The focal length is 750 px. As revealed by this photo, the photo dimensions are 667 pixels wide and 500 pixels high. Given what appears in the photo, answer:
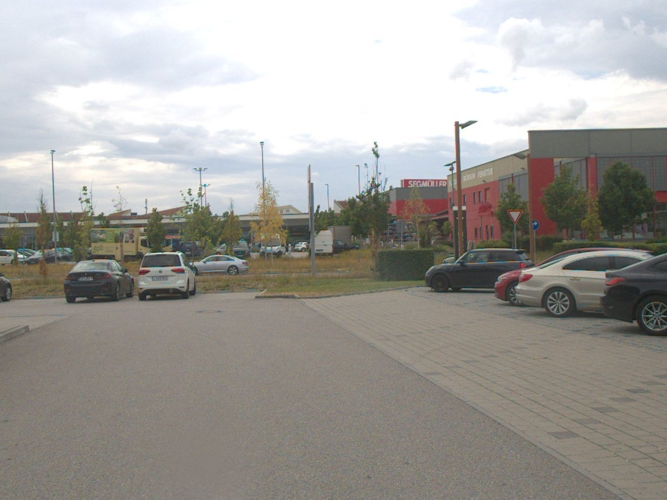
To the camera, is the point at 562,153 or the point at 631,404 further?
the point at 562,153

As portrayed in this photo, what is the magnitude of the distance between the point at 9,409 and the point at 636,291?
1046cm

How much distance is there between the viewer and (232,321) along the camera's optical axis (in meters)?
16.3

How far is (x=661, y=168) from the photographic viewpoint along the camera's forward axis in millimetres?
77633

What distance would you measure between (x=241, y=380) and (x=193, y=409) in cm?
162

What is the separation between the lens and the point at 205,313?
18.4m

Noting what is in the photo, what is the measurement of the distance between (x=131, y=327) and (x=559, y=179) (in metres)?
59.4

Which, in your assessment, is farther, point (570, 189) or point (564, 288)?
point (570, 189)

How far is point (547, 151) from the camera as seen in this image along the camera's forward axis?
75802 mm

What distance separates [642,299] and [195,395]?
8869mm

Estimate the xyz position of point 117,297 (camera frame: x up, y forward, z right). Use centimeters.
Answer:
(-161, 2616, -763)

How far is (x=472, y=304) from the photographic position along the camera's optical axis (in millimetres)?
20159

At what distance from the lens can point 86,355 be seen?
1070 centimetres

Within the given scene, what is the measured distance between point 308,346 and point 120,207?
181 feet

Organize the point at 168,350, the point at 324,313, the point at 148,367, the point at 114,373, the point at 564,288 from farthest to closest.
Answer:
the point at 324,313
the point at 564,288
the point at 168,350
the point at 148,367
the point at 114,373

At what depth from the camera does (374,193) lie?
35322 mm

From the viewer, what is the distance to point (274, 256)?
7063 cm

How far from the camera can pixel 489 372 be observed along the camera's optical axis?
9444mm

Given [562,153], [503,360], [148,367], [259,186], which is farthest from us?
[562,153]

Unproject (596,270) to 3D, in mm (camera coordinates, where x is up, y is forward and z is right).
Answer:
(-417, 16417, 5639)

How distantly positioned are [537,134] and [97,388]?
72.5 meters

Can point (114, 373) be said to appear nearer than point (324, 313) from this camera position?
Yes

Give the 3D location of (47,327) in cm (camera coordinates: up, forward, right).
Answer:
(-148, 1470, -570)
